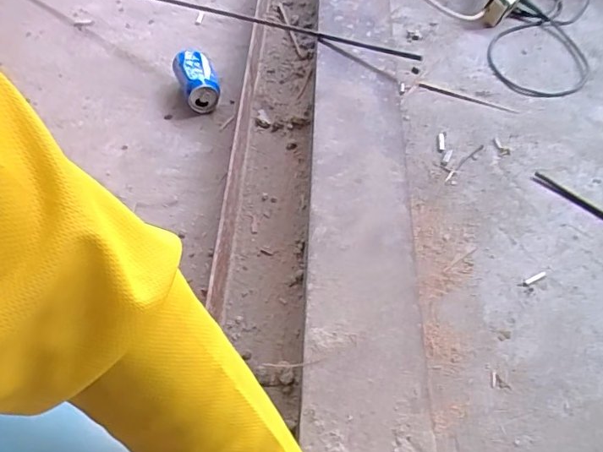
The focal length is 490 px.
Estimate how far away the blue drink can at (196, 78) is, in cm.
88.9
